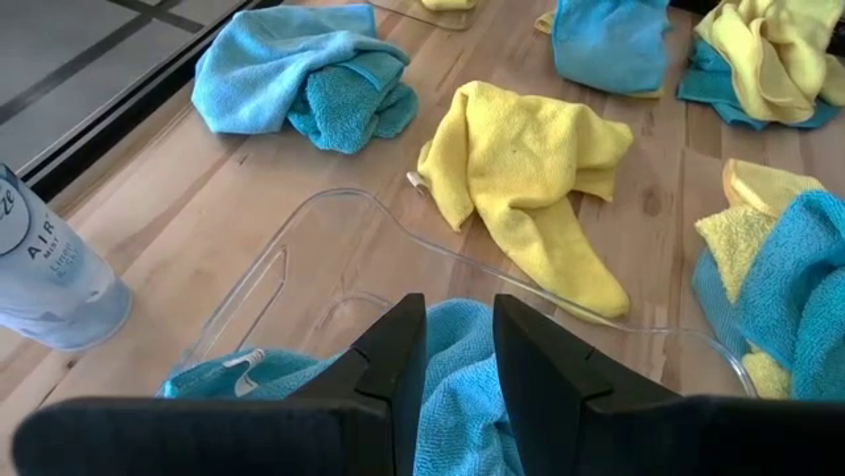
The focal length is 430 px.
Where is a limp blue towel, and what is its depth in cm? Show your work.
Location: (288, 52)
Edge pixels: (195, 81), (399, 77)
Span in the image = √((399 − 195)² + (81 − 77)²) = 204 px
Physical span ≈ 18.6 cm
Distance = focal length × physical span ÷ span in the image = 430 × 18.6 ÷ 204 = 39.2 cm
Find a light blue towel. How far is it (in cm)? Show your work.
Location: (609, 32)
Edge pixels: (553, 46), (664, 46)
Span in the image = 664 − 553 = 111 px
Physical span ≈ 12.2 cm
Distance = focal length × physical span ÷ span in the image = 430 × 12.2 ÷ 111 = 47.3 cm
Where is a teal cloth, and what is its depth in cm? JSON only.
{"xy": [465, 436], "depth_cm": 23.5}
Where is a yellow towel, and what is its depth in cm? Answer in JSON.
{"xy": [520, 150], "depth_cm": 38.2}
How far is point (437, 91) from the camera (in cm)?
46.5
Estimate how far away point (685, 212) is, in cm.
41.1
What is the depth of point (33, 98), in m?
1.552
